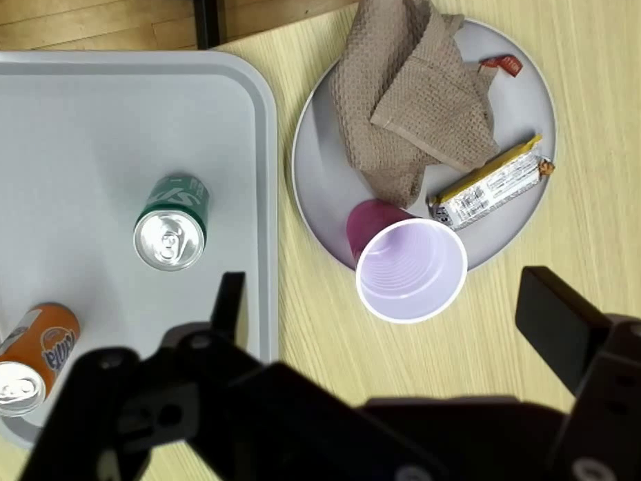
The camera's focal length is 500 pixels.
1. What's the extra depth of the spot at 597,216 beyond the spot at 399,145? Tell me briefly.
5.1 inches farther.
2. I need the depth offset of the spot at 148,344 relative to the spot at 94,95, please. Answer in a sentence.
It's 3.6 inches deeper.
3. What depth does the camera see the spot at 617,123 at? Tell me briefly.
Somewhere near 21.0 inches.
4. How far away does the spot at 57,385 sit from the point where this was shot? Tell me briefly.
About 20.4 inches.
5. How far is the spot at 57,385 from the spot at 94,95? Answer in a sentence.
The distance is about 11.9 inches.
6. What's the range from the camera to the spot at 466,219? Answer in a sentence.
It's about 20.0 inches away.
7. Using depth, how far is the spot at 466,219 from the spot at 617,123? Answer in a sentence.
It comes to 7.4 inches.
